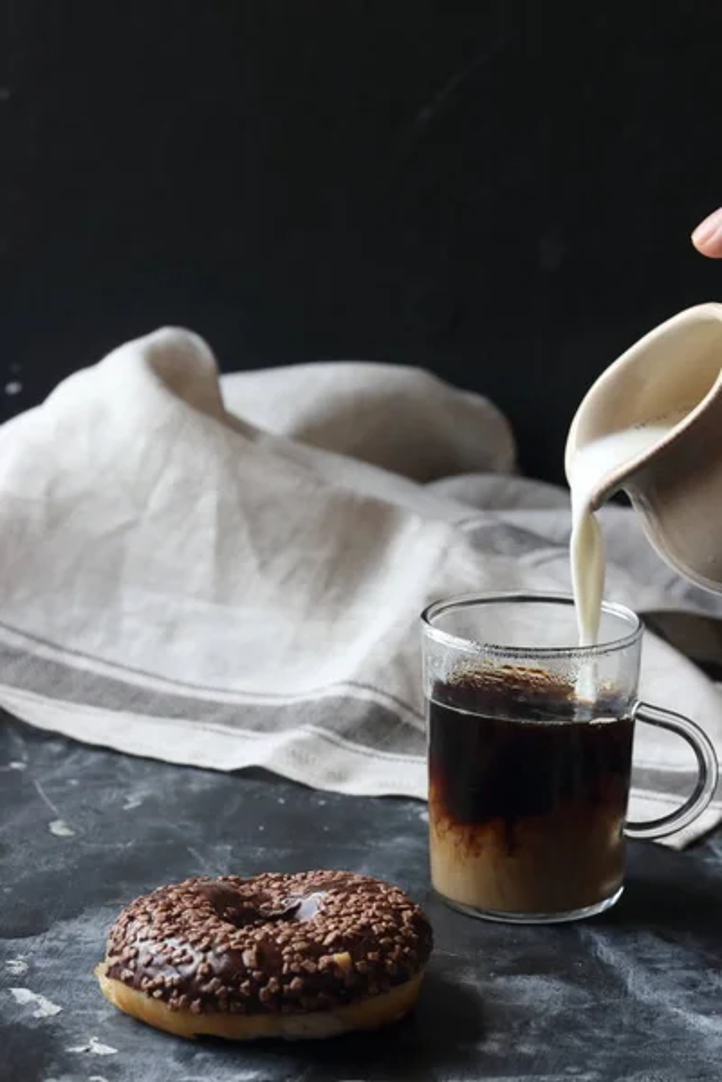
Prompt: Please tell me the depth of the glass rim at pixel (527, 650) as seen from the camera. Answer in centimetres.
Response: 75 cm

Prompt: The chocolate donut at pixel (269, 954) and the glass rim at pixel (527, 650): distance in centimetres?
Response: 13 cm

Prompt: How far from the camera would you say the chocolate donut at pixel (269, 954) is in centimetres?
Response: 69 cm

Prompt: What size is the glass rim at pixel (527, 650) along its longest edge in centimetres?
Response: 7 cm

